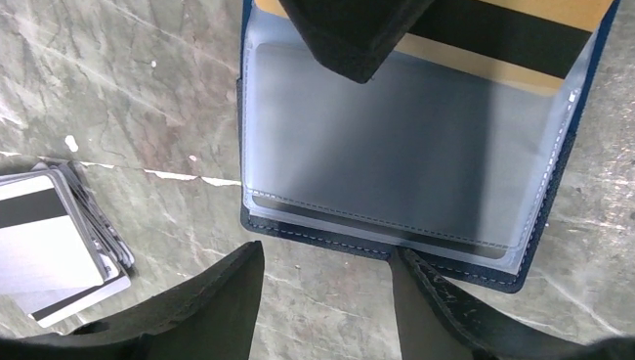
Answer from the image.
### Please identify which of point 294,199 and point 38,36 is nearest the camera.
Point 294,199.

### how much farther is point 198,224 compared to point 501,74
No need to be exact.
74 mm.

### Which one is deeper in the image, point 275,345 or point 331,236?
Point 275,345.

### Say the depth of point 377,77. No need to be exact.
117 mm.

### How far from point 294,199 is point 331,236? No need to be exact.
18 mm.

